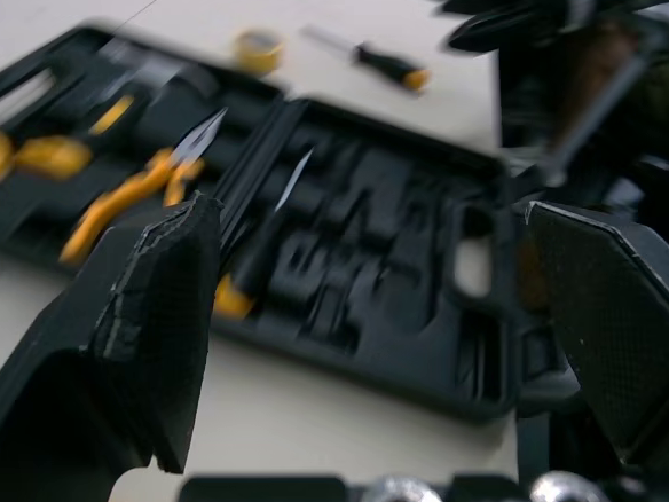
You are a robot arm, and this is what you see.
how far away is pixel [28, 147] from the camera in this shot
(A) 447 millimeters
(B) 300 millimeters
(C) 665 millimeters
(B)
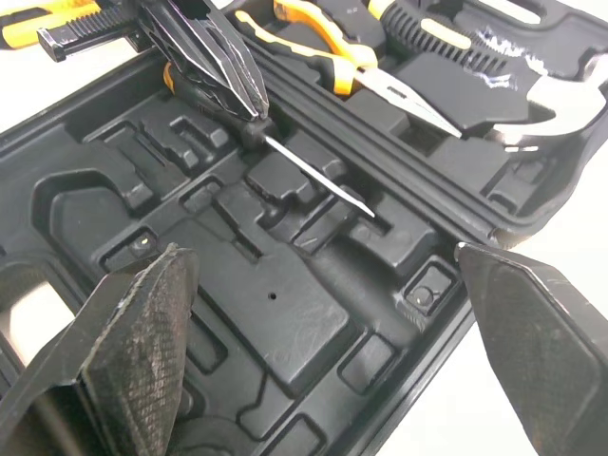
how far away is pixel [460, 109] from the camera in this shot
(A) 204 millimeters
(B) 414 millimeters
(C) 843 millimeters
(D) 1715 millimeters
(A)
